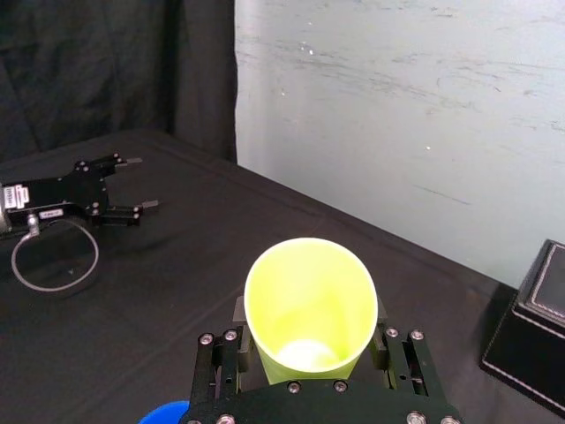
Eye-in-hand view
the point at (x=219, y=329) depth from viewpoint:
15 in.
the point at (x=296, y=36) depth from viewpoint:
32 in.
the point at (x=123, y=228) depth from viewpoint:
21 in.
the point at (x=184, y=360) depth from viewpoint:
14 in.
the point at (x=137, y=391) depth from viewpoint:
12 in.
